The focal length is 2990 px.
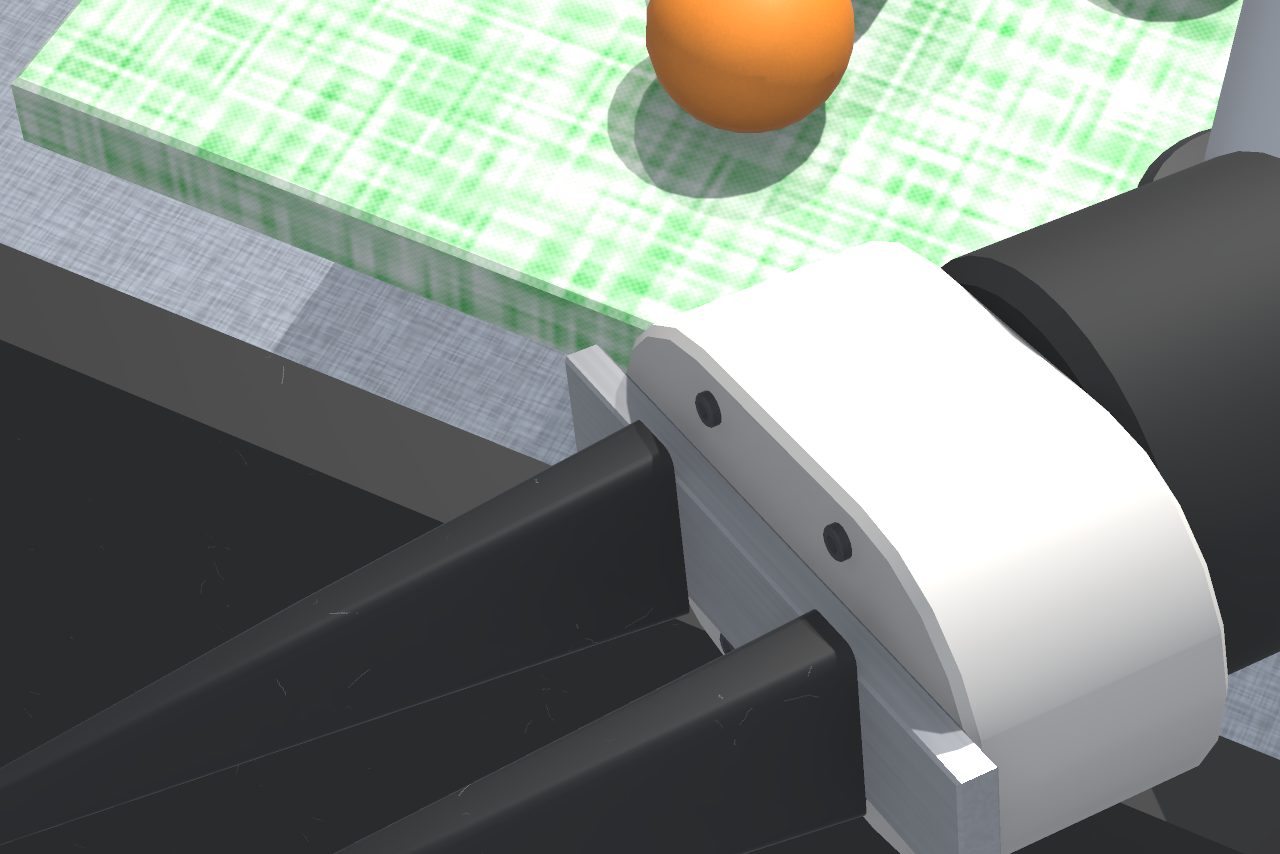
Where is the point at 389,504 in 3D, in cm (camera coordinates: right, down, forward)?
(-4.6, 1.4, 54.6)

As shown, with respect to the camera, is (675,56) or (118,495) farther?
(675,56)

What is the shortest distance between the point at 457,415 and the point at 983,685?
161.6 centimetres

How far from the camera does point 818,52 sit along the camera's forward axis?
0.875 metres

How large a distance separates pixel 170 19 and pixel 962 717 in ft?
2.049

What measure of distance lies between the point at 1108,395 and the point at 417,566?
94 millimetres

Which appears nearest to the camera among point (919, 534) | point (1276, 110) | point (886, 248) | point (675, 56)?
point (919, 534)

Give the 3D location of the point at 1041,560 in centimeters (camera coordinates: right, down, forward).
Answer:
(4.9, 1.6, 36.8)

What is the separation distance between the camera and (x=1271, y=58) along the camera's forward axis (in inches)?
30.43

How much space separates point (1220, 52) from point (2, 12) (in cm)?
141.6

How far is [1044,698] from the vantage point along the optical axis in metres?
0.367

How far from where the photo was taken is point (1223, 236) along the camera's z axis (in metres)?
0.401

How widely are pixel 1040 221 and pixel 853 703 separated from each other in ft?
1.752

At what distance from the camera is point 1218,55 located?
3.061 feet

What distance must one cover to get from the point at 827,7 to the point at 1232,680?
42.00 inches

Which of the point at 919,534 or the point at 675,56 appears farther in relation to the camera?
the point at 675,56

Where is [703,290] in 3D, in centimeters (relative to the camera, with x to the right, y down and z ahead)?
(1.9, -4.0, 87.5)

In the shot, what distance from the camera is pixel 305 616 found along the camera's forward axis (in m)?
0.394

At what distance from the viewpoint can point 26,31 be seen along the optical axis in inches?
85.40

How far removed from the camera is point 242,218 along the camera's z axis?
0.921m

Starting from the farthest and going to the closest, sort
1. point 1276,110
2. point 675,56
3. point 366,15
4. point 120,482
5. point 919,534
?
point 366,15
point 675,56
point 1276,110
point 120,482
point 919,534

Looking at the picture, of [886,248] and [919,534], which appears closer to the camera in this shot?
[919,534]

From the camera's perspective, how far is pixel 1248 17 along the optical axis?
0.777 m
